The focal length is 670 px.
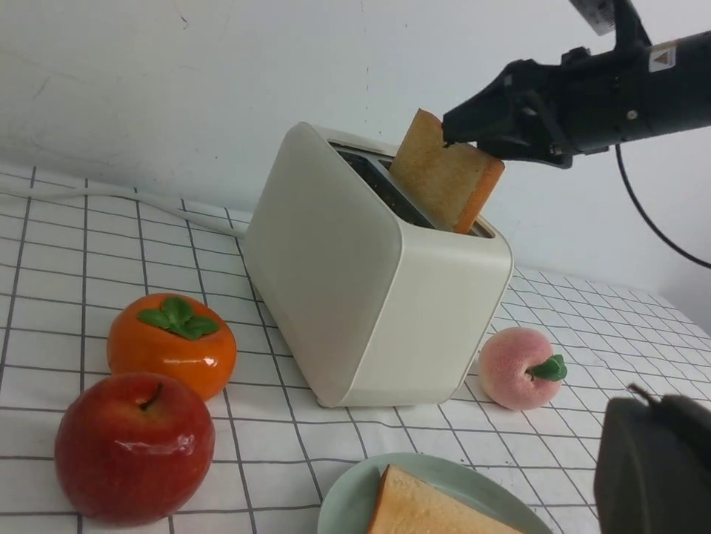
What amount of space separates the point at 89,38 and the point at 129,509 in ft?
1.550

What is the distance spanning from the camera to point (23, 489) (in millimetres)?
350

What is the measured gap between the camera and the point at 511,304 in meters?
0.836

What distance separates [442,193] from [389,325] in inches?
4.54

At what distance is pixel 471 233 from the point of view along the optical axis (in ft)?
1.652

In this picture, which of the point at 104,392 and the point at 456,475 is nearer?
the point at 104,392

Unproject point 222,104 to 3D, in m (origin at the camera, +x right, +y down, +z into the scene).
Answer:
(-0.138, -0.170, 0.709)

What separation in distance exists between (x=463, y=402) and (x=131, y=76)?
17.58 inches

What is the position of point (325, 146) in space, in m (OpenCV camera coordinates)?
(-0.023, -0.095, 0.528)

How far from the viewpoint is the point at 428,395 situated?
510 millimetres

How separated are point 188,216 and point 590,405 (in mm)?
457

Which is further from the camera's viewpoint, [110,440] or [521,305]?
[521,305]

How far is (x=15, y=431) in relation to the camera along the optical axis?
38.0 centimetres

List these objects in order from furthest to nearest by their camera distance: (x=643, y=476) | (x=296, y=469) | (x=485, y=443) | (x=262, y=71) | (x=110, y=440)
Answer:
(x=262, y=71), (x=485, y=443), (x=296, y=469), (x=110, y=440), (x=643, y=476)

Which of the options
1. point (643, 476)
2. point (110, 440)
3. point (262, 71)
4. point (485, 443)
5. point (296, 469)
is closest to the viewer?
point (643, 476)

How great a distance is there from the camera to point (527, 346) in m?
0.585

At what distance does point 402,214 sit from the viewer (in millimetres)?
508

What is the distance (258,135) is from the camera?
738 millimetres

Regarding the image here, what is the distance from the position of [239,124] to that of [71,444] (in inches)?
18.13

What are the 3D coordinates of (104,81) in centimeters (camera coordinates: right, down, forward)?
(-24.2, -17.9, 66.6)

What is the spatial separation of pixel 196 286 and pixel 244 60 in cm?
24.9

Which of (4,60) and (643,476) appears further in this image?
(4,60)

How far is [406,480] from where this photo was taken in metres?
0.428
